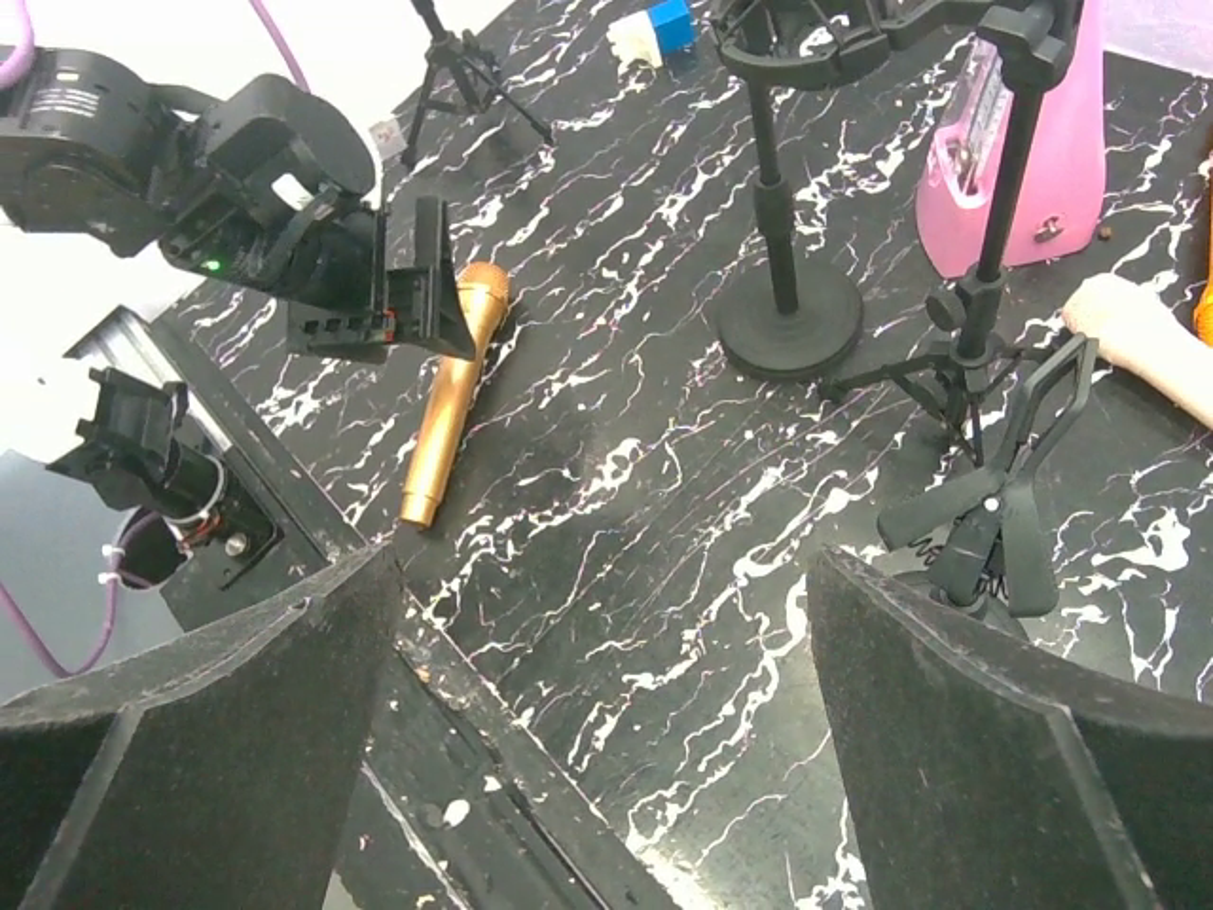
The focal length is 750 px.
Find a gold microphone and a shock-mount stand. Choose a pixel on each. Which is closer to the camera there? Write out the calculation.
Gold microphone: at (482, 283), depth ≈ 62.5 cm
Shock-mount stand: at (995, 539), depth ≈ 20.8 cm
Compare the depths: 20.8 < 62.5
Answer: shock-mount stand
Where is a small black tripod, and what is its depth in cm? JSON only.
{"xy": [474, 67], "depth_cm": 73.9}
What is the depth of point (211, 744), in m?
0.079
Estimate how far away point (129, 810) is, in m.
0.066
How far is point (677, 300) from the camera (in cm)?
61.3
